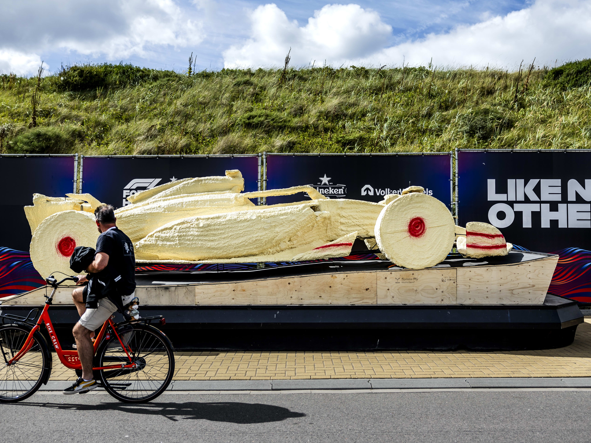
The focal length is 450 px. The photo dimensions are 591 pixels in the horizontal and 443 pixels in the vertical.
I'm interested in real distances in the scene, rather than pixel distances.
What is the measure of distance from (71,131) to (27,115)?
3060 mm

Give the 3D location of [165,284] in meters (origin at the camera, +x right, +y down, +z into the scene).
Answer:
(-1.52, 0.73, 5.22)

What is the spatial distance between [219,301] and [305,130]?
10992mm

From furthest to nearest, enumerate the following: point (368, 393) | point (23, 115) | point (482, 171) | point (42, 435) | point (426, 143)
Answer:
point (23, 115) > point (426, 143) > point (482, 171) > point (368, 393) > point (42, 435)

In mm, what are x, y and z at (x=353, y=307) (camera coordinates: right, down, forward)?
(649, 969, 5020)

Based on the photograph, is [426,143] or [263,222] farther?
[426,143]

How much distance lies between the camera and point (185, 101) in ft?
57.3

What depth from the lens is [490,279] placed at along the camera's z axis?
516 centimetres

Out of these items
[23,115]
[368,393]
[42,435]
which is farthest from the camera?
[23,115]

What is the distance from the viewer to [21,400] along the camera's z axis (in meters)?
3.57

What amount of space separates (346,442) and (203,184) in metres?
3.89

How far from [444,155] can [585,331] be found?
3350mm

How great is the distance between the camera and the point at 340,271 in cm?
519

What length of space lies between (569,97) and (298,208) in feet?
54.1

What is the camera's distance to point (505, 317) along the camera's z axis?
497cm

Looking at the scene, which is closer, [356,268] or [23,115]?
[356,268]

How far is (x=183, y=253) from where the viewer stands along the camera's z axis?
17.3 ft

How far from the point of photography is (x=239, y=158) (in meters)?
7.76

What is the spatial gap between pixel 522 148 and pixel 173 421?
12.7 meters

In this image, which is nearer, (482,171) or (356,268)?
(356,268)

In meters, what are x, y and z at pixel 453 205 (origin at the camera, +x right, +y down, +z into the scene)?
(2.66, -0.28, 7.57)

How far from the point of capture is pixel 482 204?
7.54m

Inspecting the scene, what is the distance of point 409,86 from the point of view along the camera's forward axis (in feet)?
60.3
